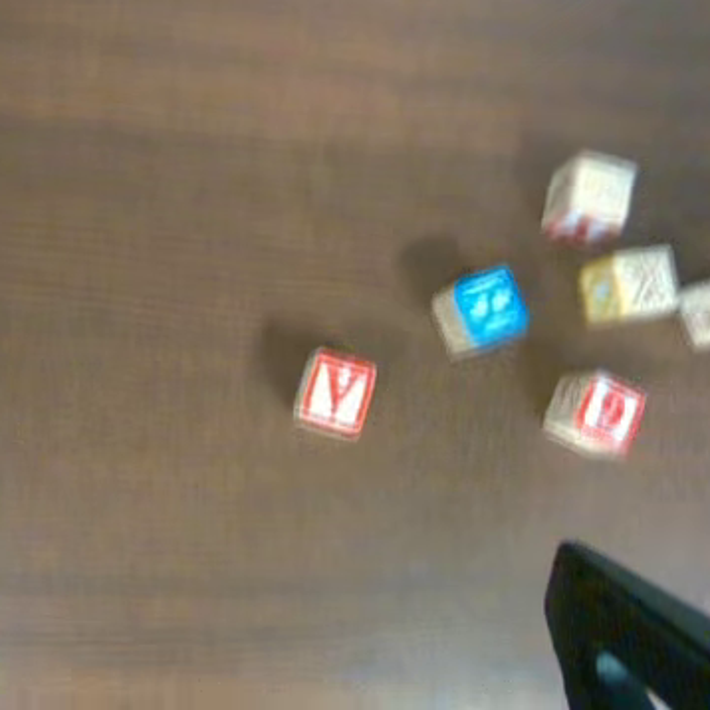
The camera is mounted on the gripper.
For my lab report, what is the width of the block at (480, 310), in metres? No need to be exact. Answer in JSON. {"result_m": 0.05}
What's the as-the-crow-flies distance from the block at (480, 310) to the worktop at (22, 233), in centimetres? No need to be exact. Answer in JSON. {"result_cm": 23}
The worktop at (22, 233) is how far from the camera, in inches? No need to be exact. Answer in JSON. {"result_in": 13}
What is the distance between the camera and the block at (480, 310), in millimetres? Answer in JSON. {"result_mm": 310}
